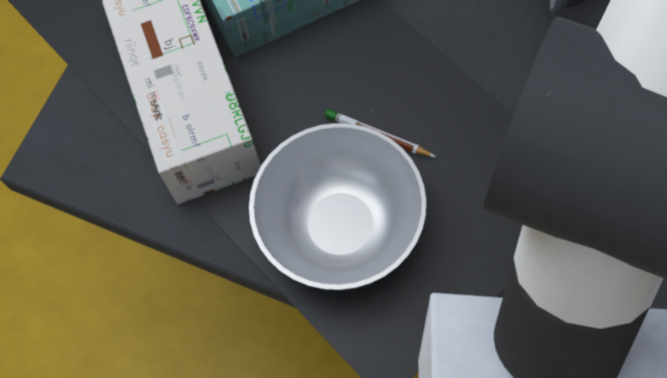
Relative to the camera, the bowl at (337, 206) sits at a depth of 748 mm.
The estimated depth of the pencil at (397, 139) from the camera is 763 mm.
Measured in 3D, the distance from the pencil at (397, 139) to the bowl at (337, 206) is 73 mm.
For pixel (534, 153) versus pixel (657, 303), the deeper object is pixel (657, 303).
The camera is separated from pixel (458, 188) by 752 mm.
Of pixel (625, 145) and pixel (537, 24), the camera is closer to pixel (625, 145).
